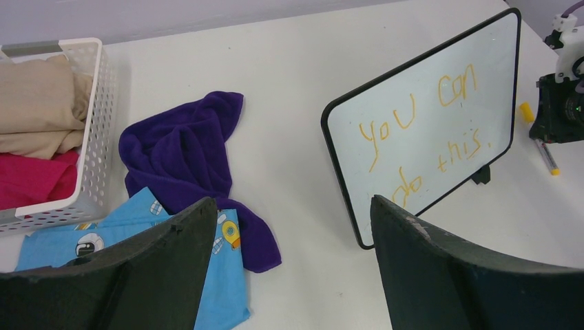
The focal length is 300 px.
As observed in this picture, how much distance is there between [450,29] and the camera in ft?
2.114

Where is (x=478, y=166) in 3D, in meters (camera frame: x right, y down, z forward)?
(0.266, 0.001, 0.433)

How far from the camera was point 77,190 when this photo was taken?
344 millimetres

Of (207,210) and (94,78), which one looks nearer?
(207,210)

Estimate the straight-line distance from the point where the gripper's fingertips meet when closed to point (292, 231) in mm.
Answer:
277

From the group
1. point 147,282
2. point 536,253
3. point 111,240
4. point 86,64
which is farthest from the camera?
point 86,64

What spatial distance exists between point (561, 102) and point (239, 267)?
19.21 inches

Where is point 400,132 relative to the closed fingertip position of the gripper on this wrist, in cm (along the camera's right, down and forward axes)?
(12.0, -5.7, 18.8)

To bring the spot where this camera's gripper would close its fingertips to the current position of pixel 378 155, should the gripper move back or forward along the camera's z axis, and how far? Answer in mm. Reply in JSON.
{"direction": "forward", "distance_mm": 186}

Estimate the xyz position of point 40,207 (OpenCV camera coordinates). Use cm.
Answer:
(-29.0, 4.8, 33.4)

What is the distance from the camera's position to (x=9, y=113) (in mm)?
364

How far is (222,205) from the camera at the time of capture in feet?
1.243

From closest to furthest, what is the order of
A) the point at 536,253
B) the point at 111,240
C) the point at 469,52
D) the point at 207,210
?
the point at 207,210 < the point at 469,52 < the point at 111,240 < the point at 536,253

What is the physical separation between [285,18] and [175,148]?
1.306 feet

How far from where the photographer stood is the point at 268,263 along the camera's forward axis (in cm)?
37.9

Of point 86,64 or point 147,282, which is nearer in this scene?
point 147,282

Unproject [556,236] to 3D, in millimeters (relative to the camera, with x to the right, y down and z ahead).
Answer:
(376, 103, 426)

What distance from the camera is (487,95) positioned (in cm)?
38.6

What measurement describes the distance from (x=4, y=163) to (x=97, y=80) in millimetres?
156

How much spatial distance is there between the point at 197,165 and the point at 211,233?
1.007 ft

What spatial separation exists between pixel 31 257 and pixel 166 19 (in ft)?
1.522

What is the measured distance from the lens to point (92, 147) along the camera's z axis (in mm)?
396

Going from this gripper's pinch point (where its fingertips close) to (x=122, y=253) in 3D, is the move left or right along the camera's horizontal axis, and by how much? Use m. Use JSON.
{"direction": "left", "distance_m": 0.045}

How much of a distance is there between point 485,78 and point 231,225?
14.41 inches

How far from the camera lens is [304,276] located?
388mm

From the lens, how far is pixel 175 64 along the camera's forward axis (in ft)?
1.848
